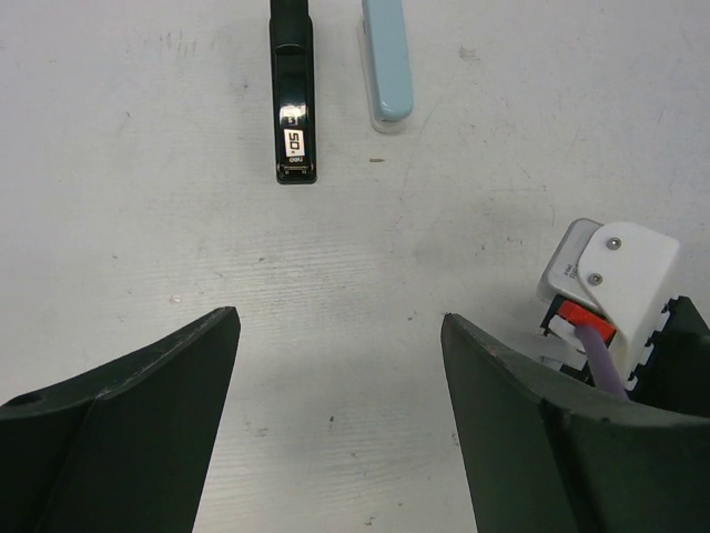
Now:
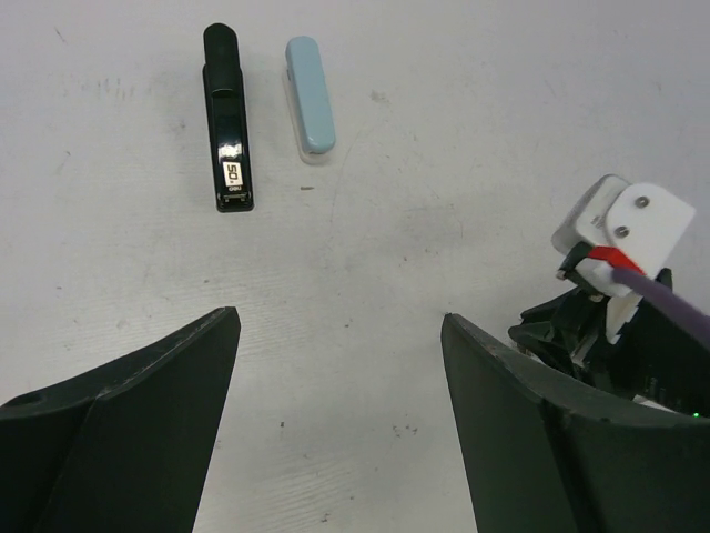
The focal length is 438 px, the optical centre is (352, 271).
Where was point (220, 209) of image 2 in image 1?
[279, 180]
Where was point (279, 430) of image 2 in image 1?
[327, 424]
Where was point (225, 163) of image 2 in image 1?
[287, 131]
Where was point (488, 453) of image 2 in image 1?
on the gripper
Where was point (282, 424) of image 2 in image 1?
[331, 419]
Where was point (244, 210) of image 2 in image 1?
[306, 183]
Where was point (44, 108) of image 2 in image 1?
[107, 65]
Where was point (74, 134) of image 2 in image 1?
[135, 94]
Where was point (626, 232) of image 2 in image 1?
moved
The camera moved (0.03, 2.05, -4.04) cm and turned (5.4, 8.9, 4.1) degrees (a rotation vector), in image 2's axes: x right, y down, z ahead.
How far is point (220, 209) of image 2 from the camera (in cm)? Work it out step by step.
In image 1: (279, 180)
Lens distortion: small
With the camera's turn undone = (279, 180) rotated by (-5.4, -8.9, -4.1) degrees = (203, 228)
Shift in y = 228 - 209 = 19 px
Pixels from centre = 228 - 271 = -43 px
Depth = (focal length * move down - pixels from centre * move ahead) / shift = (438 * 2.05 - (-43) * (-4.04)) / 19 = (897.9 - 173.72) / 19 = 724.18 / 19 = 38.1 cm
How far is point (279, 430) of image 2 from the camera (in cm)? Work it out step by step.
In image 1: (327, 424)
Lens distortion: small
With the camera's turn undone = (327, 424) rotated by (-5.4, -8.9, -4.1) degrees = (269, 480)
Shift in y = 480 - 430 = 50 px
Pixels from centre = 480 - 271 = 209 px
Depth = (focal length * move down - pixels from centre * move ahead) / shift = (438 * 2.05 - 209 * (-4.04)) / 50 = (897.9 - (-844.36)) / 50 = 1742.26 / 50 = 34.8 cm
